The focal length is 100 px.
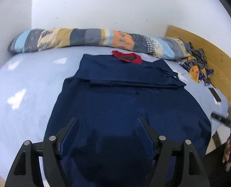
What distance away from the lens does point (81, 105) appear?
0.222m

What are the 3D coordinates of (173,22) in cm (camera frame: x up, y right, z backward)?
(114.1, 97.1, -104.5)

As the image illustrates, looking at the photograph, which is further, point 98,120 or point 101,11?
point 101,11

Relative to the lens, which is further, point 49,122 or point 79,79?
point 79,79

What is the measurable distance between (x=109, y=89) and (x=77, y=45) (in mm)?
566

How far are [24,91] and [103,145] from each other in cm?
31.9

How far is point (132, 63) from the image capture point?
1.484ft

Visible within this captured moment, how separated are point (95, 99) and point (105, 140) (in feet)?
0.375

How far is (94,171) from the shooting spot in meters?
0.130

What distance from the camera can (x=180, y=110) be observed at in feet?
0.910

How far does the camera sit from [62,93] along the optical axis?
0.235 meters

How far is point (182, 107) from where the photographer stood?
29.0cm

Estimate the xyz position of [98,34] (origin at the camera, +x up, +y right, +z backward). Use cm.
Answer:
(43.5, -11.9, -60.5)

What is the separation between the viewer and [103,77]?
32.7cm

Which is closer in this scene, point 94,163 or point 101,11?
point 94,163

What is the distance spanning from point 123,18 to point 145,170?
1.388 m

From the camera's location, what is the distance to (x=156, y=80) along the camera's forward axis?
1.270 feet
